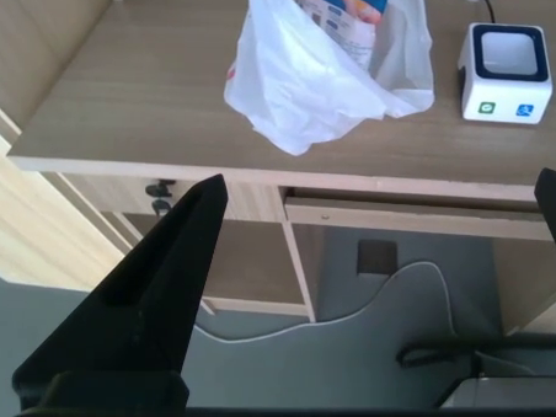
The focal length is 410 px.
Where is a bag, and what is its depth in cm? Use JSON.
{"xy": [299, 89], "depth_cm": 36.9}
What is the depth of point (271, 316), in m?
1.095
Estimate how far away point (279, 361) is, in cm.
103.1
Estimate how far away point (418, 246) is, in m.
1.198
